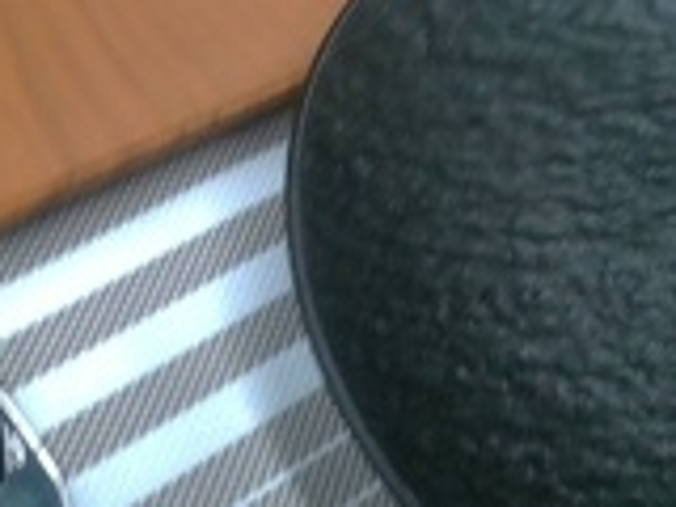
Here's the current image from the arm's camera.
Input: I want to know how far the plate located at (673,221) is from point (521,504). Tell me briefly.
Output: As the crow flies, the plate located at (673,221) to point (521,504) is 8.6 cm.
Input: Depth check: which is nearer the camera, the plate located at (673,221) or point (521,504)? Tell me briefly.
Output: The nearer to the camera, of the plate located at (673,221) and point (521,504), is point (521,504).
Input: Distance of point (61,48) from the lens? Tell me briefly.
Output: Point (61,48) has a depth from the camera of 22.5 cm.
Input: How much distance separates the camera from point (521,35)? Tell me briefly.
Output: The range from the camera to point (521,35) is 23.8 cm.
